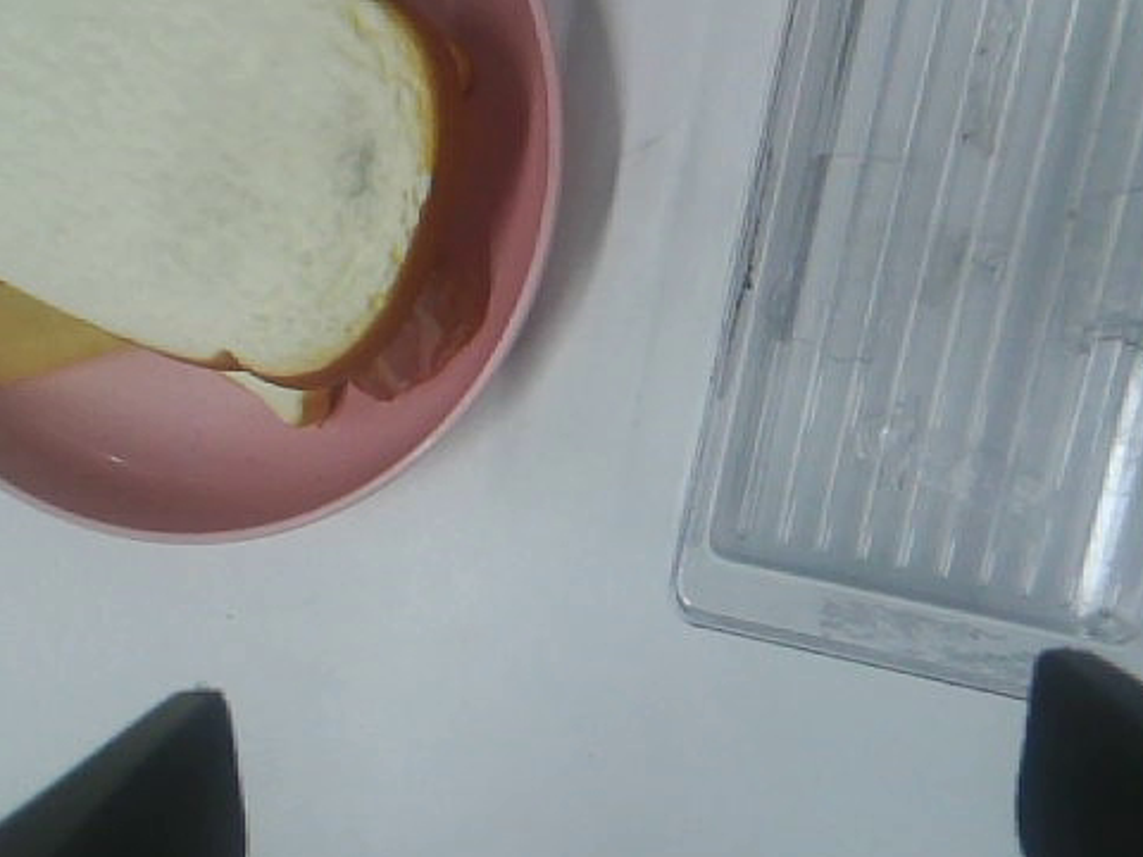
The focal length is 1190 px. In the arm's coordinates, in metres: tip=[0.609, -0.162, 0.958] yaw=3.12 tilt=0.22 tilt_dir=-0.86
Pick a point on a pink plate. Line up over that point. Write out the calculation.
Pink plate: at (139, 443)
Going straight down, the gripper lands at: (704, 406)
Offset right in the picture ~ -0.159 m
Offset up in the picture ~ -0.013 m
Picture right, in the arm's axes = (cos(yaw), sin(yaw)) = (cos(3.12), sin(3.12)) = (-1.000, 0.022)
Picture up, in the arm's axes = (-sin(yaw), cos(yaw)) = (-0.022, -1.000)
Move = offset right * picture right + offset up * picture up = -0.159 * (-1.000, 0.022) + (-0.013) * (-0.022, -1.000) = (0.159, 0.010) m
Goal = tip + move = (0.609, -0.162) + (0.159, 0.010) = (0.768, -0.152) m
Distance to move = sqrt(0.159**2 + 0.010**2) = 0.159 m
Already lined up (within 0.02 m)? 0.159 >= 0.02, so no
